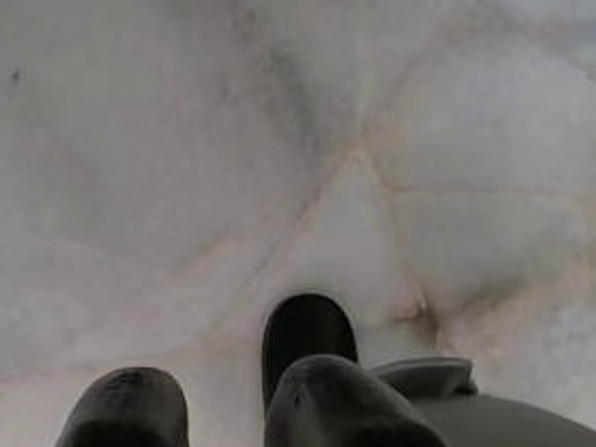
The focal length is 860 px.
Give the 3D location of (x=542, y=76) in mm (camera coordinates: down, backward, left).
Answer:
(-103, -666, -172)

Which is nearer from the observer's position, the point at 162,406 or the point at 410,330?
the point at 162,406

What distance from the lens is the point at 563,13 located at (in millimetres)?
671

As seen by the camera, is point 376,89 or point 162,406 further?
point 376,89

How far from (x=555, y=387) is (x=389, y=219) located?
17.1 centimetres

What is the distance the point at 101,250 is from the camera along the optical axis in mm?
625

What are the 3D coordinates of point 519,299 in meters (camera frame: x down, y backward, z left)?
(0.057, -0.649, -0.158)

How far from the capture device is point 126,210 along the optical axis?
62.9 cm

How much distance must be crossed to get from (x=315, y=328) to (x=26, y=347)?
215 mm

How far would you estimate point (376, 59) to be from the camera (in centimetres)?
65.6

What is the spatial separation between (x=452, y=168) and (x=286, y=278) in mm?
143

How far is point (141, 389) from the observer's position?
8.9 cm

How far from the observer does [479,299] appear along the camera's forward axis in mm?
646

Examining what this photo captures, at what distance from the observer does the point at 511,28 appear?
667 millimetres

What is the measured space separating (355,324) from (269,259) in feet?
0.26

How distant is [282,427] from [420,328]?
0.56 m

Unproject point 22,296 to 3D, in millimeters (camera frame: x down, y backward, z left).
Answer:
(54, -618, 206)

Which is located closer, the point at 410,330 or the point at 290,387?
the point at 290,387

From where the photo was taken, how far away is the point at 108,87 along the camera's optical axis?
2.088 ft

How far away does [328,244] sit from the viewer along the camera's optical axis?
0.64 meters

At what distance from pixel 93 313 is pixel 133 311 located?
30 millimetres
